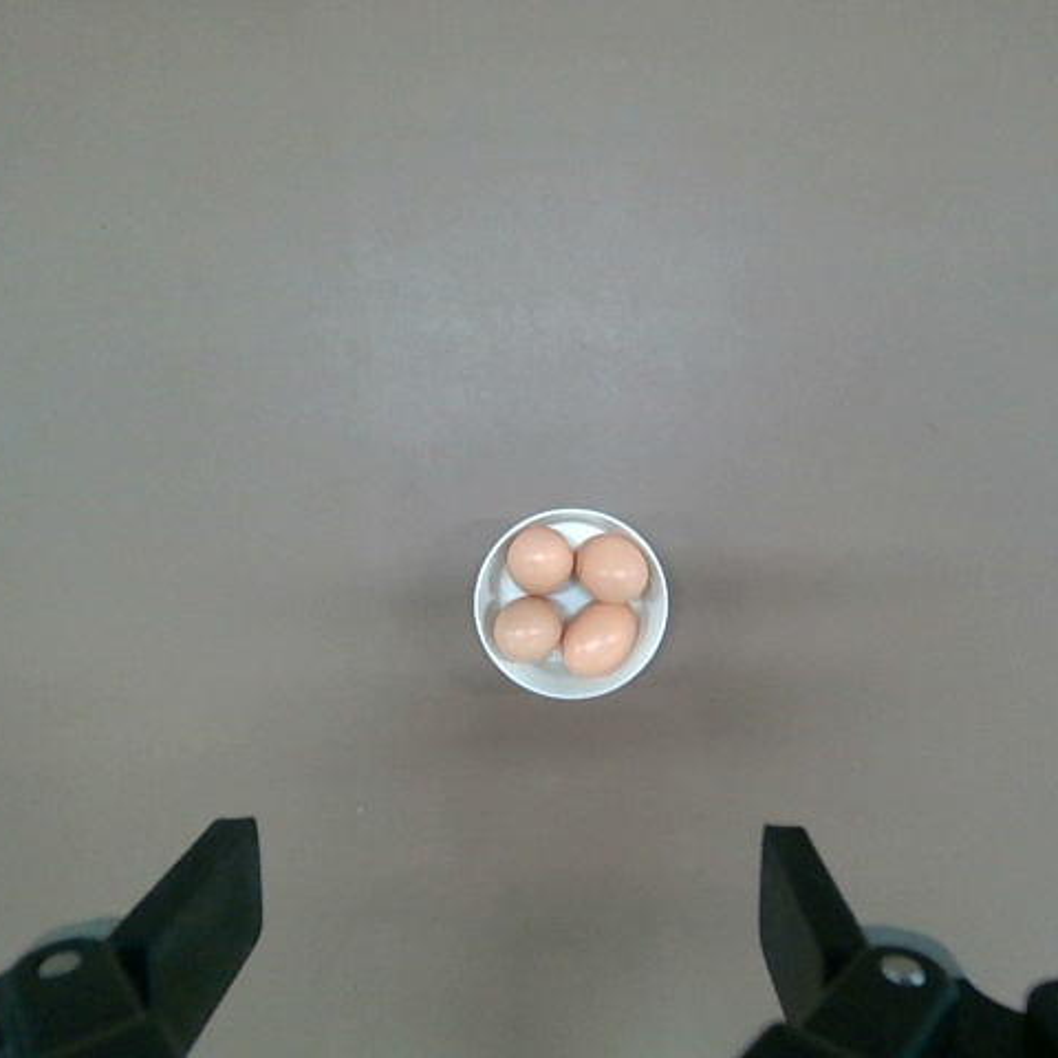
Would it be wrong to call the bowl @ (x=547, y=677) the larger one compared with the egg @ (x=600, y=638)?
no
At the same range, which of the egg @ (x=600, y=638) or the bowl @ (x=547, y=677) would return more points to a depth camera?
the bowl
